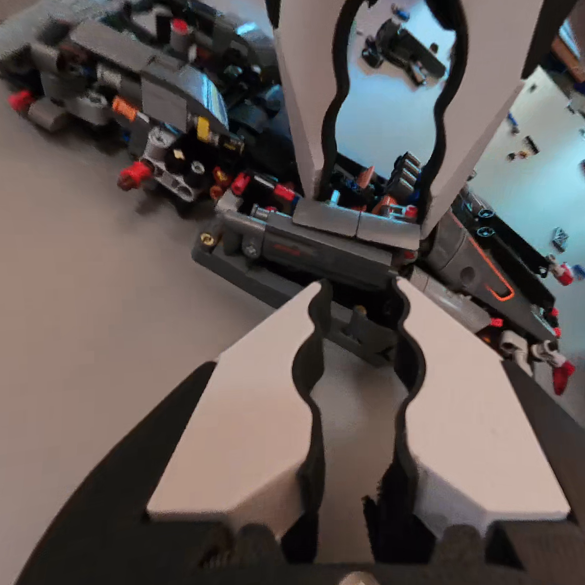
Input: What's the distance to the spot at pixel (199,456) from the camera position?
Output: 73 millimetres.
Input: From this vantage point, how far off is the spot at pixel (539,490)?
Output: 57 millimetres.
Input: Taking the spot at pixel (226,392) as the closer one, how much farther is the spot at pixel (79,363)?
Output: 54 millimetres.
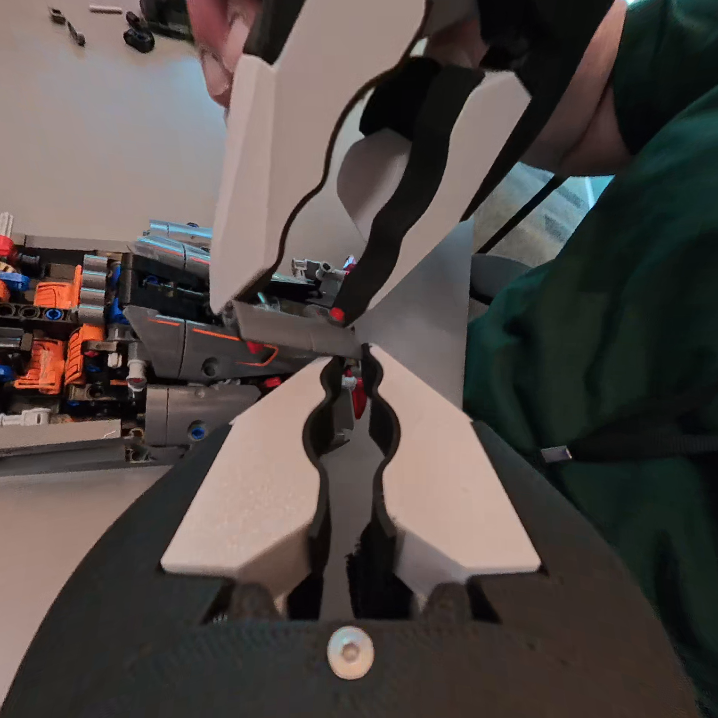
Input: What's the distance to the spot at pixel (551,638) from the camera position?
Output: 51 millimetres.
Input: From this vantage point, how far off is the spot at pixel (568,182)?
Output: 2645 millimetres.
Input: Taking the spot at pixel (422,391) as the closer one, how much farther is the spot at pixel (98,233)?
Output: 119 millimetres.
